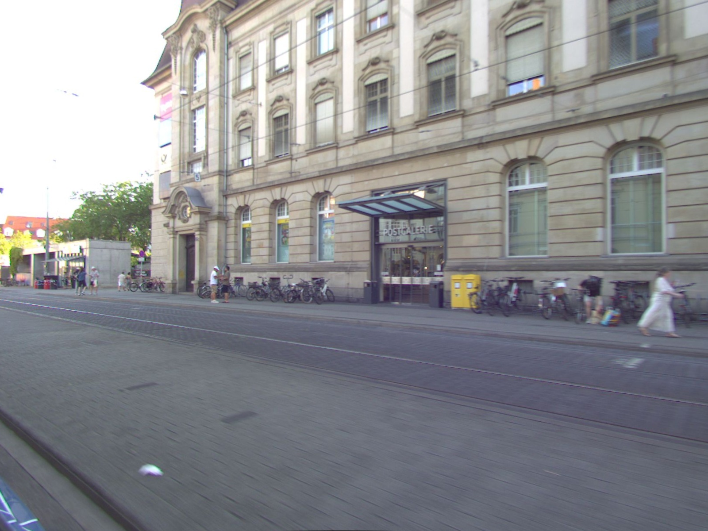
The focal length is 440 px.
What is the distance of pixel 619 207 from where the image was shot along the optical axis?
14877 millimetres

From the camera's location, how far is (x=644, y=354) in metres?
8.11

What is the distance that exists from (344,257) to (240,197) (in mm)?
9283

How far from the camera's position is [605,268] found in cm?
1412

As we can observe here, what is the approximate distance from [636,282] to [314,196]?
14.6 metres

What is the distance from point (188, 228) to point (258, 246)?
614 cm

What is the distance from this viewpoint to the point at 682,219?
43.1 ft

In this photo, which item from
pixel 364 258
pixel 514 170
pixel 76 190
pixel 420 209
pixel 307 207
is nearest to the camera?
pixel 514 170

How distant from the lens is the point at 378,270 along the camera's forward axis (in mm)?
20490

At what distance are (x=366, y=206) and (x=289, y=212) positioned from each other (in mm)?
7005

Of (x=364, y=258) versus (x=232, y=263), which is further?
(x=232, y=263)

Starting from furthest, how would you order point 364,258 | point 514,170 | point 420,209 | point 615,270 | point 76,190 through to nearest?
point 76,190, point 364,258, point 420,209, point 514,170, point 615,270

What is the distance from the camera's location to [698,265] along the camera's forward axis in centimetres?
1274

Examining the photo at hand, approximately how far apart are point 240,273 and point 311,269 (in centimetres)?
599

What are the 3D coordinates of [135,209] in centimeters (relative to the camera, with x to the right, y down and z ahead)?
(-2473, -619, 4930)

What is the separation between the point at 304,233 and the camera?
2325 cm

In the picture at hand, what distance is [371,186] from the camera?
67.0 feet

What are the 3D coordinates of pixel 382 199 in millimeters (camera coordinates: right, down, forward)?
(1067, -2457, 16929)

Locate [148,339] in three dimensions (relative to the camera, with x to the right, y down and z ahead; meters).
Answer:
(-4.57, 1.60, 9.70)

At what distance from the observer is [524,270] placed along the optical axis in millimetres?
15710

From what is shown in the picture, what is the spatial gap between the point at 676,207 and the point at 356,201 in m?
10.4

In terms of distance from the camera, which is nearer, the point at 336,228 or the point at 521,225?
the point at 521,225

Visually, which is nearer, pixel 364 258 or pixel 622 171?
pixel 622 171
